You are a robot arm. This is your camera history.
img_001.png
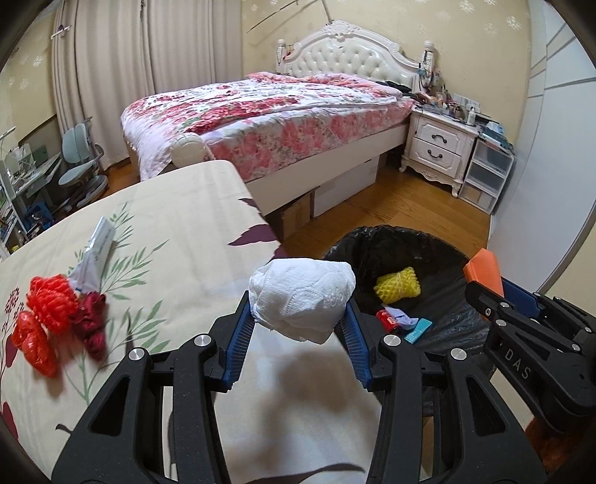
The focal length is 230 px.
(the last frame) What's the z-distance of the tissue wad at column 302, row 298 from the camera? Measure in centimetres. 9.1
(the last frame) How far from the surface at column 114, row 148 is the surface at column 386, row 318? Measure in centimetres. 302.7
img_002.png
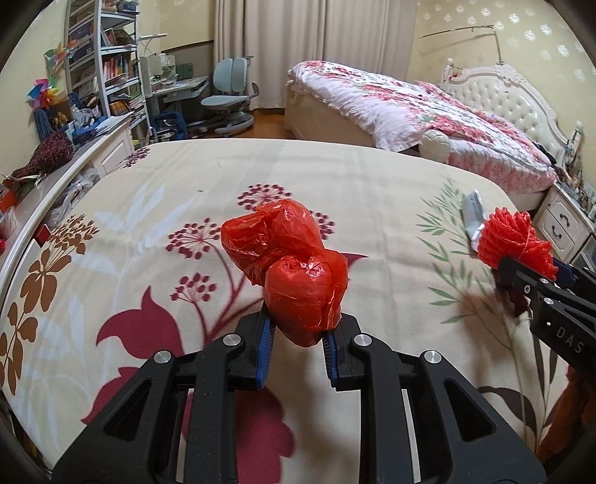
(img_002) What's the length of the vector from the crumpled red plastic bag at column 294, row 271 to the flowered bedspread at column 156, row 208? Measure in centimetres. 21.2
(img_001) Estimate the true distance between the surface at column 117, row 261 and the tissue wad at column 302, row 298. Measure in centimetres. 22.0
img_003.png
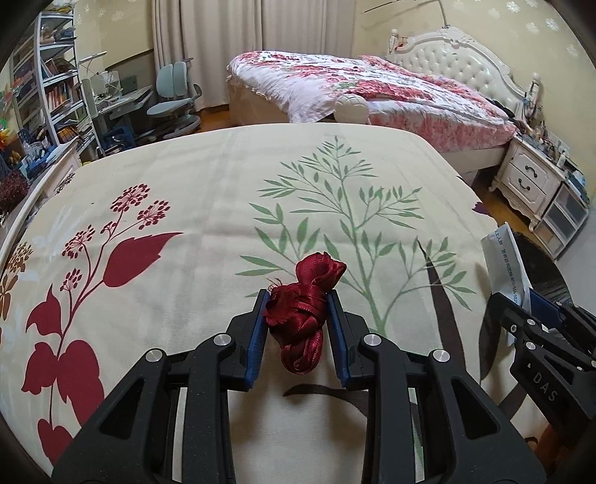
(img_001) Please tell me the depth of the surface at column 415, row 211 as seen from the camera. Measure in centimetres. 132.1
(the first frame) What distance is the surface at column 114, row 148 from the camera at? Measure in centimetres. 189.0
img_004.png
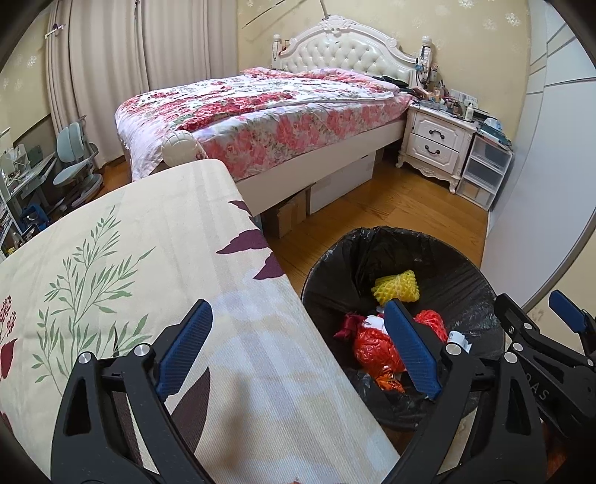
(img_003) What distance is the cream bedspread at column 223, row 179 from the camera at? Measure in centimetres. 23.4
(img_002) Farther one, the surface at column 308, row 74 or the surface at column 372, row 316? surface at column 308, row 74
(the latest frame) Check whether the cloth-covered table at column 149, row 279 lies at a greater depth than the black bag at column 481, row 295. no
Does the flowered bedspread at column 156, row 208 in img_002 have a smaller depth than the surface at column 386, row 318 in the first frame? yes
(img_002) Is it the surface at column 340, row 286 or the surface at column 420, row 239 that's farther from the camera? surface at column 420, row 239
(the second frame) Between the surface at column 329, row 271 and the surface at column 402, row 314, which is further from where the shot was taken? surface at column 402, row 314
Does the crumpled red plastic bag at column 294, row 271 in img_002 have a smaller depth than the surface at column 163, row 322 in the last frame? yes
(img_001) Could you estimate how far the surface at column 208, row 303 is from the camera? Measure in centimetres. 16.4
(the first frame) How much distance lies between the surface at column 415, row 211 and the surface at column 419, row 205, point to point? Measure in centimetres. 8.9
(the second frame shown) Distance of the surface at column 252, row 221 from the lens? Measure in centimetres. 10.5
